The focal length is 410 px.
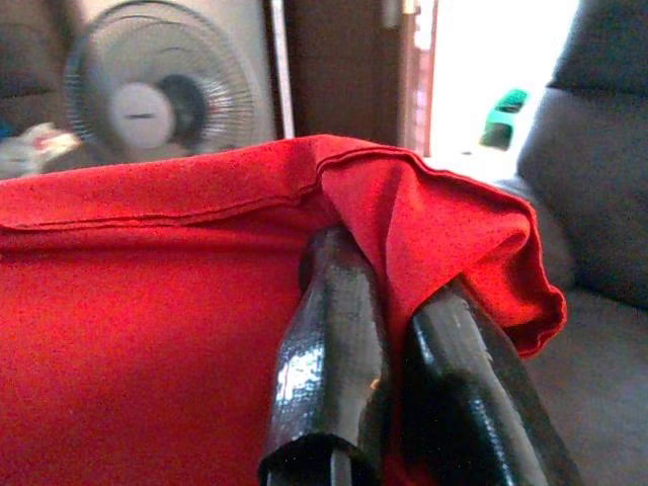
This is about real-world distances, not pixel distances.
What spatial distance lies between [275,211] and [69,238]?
5.5 centimetres

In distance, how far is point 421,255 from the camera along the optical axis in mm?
66

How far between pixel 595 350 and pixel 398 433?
592 millimetres

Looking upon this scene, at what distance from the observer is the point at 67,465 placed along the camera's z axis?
0.266 ft

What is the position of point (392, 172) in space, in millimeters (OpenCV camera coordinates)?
(13, -12, 79)

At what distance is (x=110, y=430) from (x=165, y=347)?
1.9 cm

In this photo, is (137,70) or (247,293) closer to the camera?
(247,293)

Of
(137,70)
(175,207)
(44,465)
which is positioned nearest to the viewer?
(44,465)

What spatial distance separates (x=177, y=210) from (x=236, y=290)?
0.083ft

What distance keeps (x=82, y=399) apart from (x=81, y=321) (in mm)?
19

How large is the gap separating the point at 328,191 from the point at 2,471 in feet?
0.283

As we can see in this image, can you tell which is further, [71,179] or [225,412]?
[71,179]

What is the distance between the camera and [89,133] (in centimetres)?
71.0

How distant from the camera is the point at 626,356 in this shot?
1.697 ft

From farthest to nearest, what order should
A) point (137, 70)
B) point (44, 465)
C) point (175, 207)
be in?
point (137, 70) → point (175, 207) → point (44, 465)

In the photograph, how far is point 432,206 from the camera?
73 millimetres

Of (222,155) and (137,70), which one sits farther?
(137,70)

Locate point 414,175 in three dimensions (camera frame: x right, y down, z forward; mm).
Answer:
(17, -11, 78)

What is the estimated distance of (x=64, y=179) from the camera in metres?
0.109

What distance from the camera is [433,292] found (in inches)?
2.49

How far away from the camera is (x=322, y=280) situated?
0.064m

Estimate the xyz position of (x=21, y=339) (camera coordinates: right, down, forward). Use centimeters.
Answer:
(-7.2, 2.5, 9.6)

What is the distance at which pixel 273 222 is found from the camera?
0.101 metres
